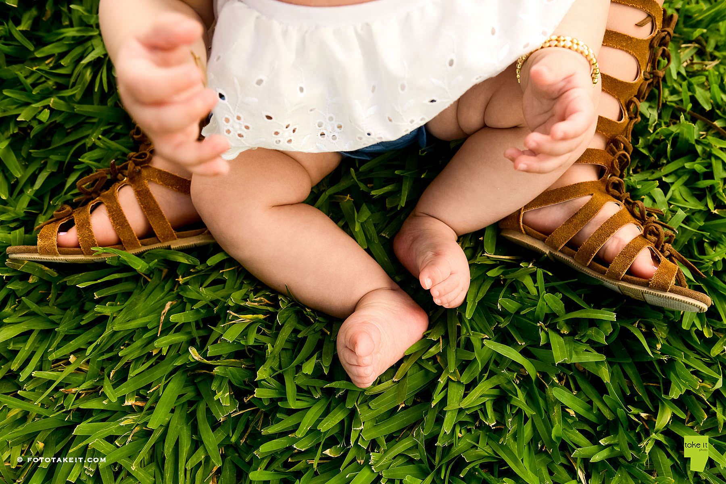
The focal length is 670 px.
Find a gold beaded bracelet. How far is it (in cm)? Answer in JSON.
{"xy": [566, 45], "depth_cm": 48.1}
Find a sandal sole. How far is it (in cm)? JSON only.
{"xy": [610, 283], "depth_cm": 56.4}
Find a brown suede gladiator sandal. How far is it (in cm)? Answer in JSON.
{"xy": [115, 214], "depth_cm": 61.1}
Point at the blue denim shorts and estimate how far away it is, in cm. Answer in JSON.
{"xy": [390, 145], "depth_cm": 61.0}
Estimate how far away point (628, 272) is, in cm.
55.7
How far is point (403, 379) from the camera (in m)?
0.565
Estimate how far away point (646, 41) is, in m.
0.614
